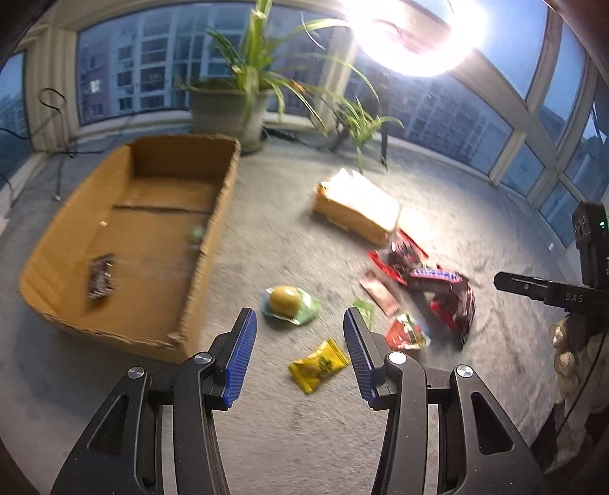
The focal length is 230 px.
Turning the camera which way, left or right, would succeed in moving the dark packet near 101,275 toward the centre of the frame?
Left

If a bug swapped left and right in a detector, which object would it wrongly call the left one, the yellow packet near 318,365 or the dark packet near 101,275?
The yellow packet

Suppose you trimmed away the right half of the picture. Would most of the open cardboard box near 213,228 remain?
Yes

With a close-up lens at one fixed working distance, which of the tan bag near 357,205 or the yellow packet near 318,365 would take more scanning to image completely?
The tan bag

